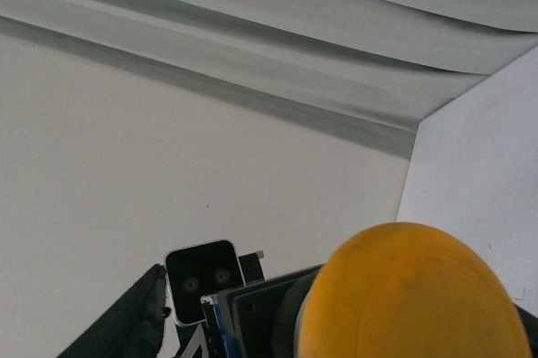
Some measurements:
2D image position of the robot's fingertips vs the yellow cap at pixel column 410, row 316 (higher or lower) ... Higher
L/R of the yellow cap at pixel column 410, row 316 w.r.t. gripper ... Right
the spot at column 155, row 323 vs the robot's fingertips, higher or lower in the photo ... Lower
